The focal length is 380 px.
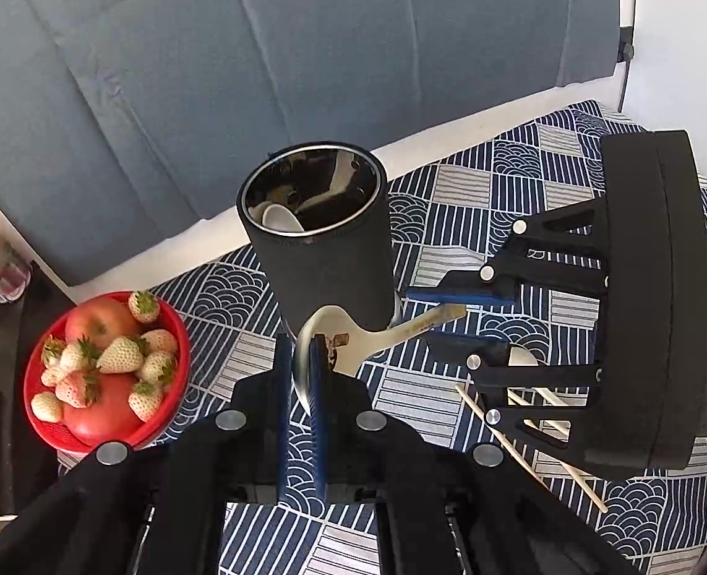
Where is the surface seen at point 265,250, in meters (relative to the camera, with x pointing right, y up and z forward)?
(-0.058, 0.024, 0.245)

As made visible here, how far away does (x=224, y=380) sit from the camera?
1.127 ft

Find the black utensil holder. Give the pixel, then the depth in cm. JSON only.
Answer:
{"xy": [329, 270], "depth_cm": 25.0}

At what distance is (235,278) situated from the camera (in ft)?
1.362

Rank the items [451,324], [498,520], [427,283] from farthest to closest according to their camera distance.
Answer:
[427,283] > [451,324] > [498,520]

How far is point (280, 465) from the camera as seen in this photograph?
7.5 cm

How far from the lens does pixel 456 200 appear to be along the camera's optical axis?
0.453 meters

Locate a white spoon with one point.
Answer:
(282, 221)

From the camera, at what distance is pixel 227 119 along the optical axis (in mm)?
388

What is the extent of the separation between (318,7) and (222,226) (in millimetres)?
298

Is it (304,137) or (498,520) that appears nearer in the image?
(498,520)

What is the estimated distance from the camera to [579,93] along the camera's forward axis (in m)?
0.584

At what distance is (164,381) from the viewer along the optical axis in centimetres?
27.9

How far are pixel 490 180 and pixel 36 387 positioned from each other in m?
0.571

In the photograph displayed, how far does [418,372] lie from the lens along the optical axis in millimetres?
331

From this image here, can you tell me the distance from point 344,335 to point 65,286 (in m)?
0.508

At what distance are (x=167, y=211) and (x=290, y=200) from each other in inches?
9.19

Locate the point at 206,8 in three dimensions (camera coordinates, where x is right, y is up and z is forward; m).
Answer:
(-0.137, 0.276, 0.283)

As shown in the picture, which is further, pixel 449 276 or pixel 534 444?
pixel 449 276
